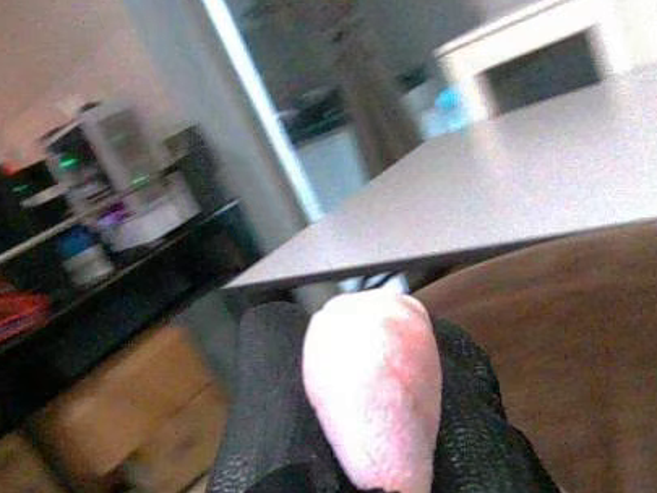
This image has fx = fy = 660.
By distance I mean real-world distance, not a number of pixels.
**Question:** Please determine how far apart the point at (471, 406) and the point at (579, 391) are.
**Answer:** approx. 0.466 m

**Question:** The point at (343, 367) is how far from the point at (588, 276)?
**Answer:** approx. 0.504 m

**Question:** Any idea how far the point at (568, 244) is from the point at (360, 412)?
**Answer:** approx. 0.551 m

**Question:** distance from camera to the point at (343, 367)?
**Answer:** approx. 0.063 m

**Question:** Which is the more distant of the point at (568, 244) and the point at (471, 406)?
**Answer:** the point at (568, 244)

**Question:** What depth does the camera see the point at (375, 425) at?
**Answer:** approx. 0.059 m

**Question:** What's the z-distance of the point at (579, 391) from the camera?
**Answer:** approx. 0.493 m

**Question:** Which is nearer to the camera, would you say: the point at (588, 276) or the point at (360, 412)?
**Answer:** the point at (360, 412)

